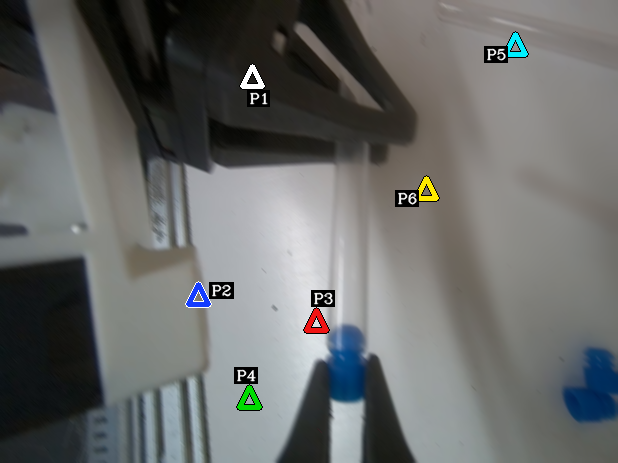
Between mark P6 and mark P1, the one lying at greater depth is mark P6.
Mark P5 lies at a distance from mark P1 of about 22.1 centimeters.
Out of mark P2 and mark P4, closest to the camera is mark P2.
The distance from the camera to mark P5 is 17.8 centimeters.
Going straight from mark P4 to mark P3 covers 8.2 centimeters.
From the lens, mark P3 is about 20.8 centimeters away.
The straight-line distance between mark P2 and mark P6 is 17.4 centimeters.
